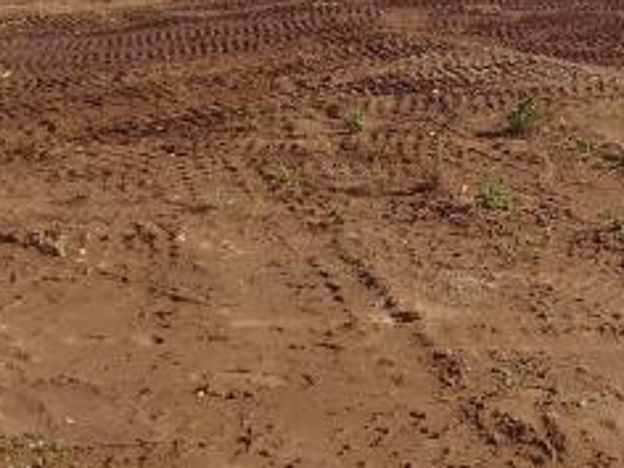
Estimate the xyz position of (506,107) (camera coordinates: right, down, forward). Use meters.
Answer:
(1.56, -1.02, 12.26)

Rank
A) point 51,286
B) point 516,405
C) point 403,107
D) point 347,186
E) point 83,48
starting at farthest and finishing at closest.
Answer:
1. point 83,48
2. point 403,107
3. point 347,186
4. point 51,286
5. point 516,405

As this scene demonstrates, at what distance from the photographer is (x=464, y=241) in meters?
9.17

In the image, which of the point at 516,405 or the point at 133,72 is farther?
the point at 133,72

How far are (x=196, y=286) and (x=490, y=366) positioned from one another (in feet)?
6.31

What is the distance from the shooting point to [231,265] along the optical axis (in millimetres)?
8846

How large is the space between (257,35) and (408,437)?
925 cm

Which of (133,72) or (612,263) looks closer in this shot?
(612,263)

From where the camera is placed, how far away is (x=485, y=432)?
260 inches

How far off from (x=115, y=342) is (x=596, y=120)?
5.41 metres

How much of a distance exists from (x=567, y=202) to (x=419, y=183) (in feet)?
3.45

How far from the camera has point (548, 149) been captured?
1111 centimetres

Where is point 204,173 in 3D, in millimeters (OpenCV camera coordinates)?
(-725, -423, 10810)

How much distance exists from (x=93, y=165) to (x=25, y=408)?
172 inches

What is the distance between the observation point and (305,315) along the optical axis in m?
8.05

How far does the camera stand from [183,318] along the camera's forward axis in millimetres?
8038

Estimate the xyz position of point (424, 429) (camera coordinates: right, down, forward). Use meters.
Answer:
(0.49, 0.84, 6.67)

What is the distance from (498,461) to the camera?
634 cm

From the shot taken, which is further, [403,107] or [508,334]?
[403,107]

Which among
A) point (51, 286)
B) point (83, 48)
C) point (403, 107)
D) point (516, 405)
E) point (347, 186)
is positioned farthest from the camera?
point (83, 48)

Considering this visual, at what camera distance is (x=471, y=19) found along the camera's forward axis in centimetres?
1613

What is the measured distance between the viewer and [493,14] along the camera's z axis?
16.5 meters

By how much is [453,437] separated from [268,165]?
15.3 ft
